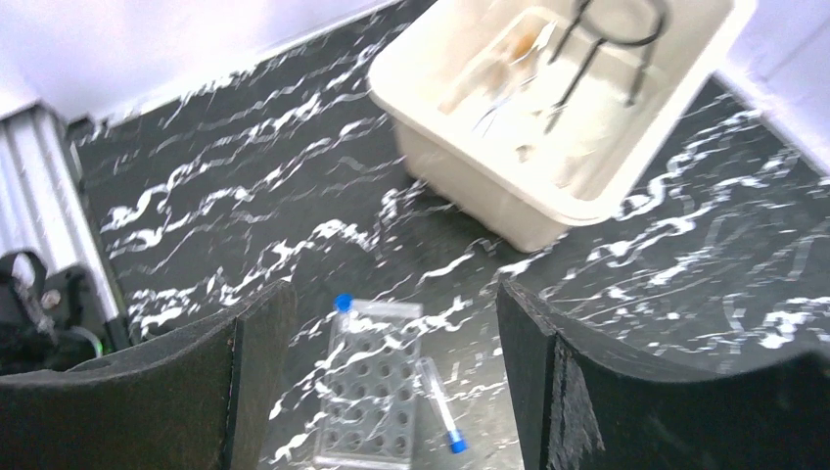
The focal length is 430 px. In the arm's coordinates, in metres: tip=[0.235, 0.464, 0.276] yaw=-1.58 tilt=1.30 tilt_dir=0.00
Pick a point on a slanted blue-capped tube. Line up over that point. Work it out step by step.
Slanted blue-capped tube: pixel (431, 379)
Where the gripper would land: (411, 375)
Offset right in the image ≈ 0.018 m
Offset up in the image ≈ -0.004 m
Image right, in the arm's axes = (cos(yaw), sin(yaw)) = (cos(-1.58), sin(-1.58)) = (-0.009, -1.000)
Image up, in the arm's axes = (-sin(yaw), cos(yaw)) = (1.000, -0.009)
Move = offset right × image right + offset up × image up = 0.018 × (-0.009, -1.000) + (-0.004) × (1.000, -0.009) = (-0.004, -0.018) m
Target = tip + move = (0.235, 0.464) + (-0.004, -0.018) = (0.231, 0.446) m
Length of the move = √((-0.004)² + (-0.018)²) = 0.018 m
Lined up already (within 0.02 m)? 0.018 < 0.02, so yes
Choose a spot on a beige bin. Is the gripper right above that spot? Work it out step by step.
Beige bin: pixel (508, 188)
Where the gripper would land: (411, 375)
Offset right in the image ≈ 0.073 m
Offset up in the image ≈ 0.113 m
Image right, in the arm's axes = (cos(yaw), sin(yaw)) = (cos(-1.58), sin(-1.58)) = (-0.009, -1.000)
Image up, in the arm's axes = (-sin(yaw), cos(yaw)) = (1.000, -0.009)
Move = offset right × image right + offset up × image up = 0.073 × (-0.009, -1.000) + 0.113 × (1.000, -0.009) = (0.112, -0.074) m
Target = tip + move = (0.235, 0.464) + (0.112, -0.074) = (0.347, 0.390) m
Length of the move = √(0.112² + (-0.074)²) = 0.134 m
Lined up (within 0.02 m)? 0.134 ≥ 0.02, so no
